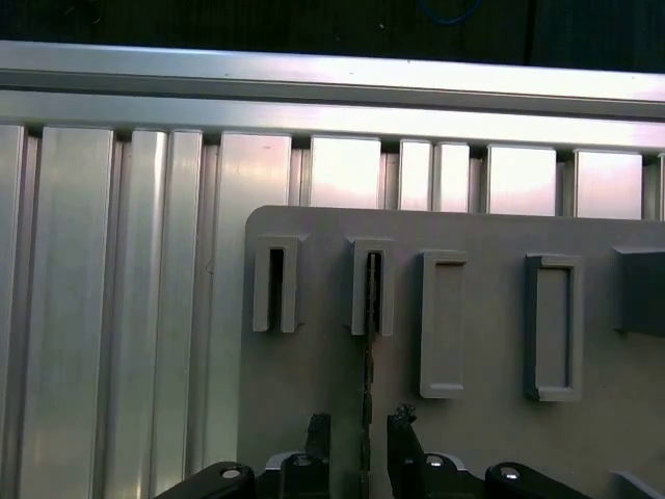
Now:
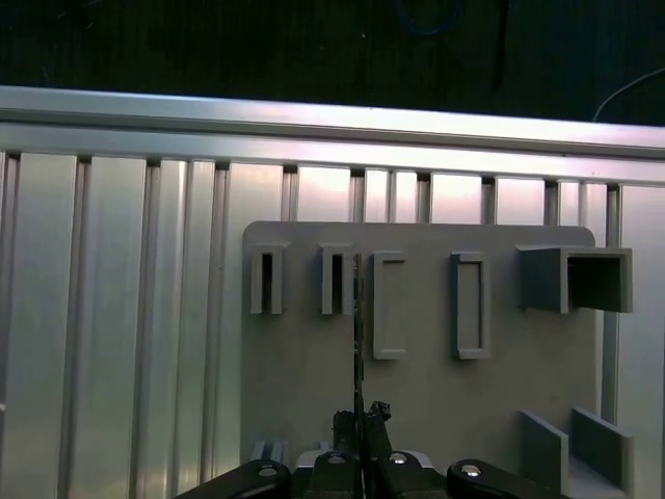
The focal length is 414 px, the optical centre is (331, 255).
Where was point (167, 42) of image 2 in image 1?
[178, 38]
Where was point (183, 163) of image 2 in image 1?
[161, 135]
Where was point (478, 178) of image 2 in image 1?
[551, 152]
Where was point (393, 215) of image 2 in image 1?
[437, 202]
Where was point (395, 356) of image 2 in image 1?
[449, 393]
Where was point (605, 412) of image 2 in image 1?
out of view
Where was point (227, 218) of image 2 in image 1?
[218, 206]
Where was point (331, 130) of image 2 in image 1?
[356, 90]
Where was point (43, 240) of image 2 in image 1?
out of view
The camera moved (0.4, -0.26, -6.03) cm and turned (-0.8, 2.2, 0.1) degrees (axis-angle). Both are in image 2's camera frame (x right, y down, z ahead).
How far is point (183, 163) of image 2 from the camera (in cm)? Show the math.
Match in image 1: (161, 135)
Lens distortion: small
With the camera's turn undone = (161, 135) rotated by (0.8, -2.2, -0.1) degrees = (141, 127)
Disparity in x = 141 - 183 = -42 px
Pixels from centre = 141 - 331 = -190 px
Depth = (focal length * move right - pixels from centre * move ahead) / disparity = (414 * 0.4 - (-190) * (-6.03)) / (-42) = (165.6 - 1145.7) / (-42) = -980.1 / (-42) = 23.3 cm
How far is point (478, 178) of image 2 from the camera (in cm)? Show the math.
Match in image 1: (551, 152)
Lens distortion: small
With the camera's turn undone = (551, 152) rotated by (0.8, -2.2, -0.1) degrees = (532, 148)
Disparity in x = 532 - 478 = 54 px
Pixels from centre = 532 - 331 = 201 px
Depth = (focal length * move right - pixels from centre * move ahead) / disparity = (414 * 0.4 - 201 * (-6.03)) / 54 = (165.6 - (-1212.03)) / 54 = 1377.63 / 54 = 25.5 cm
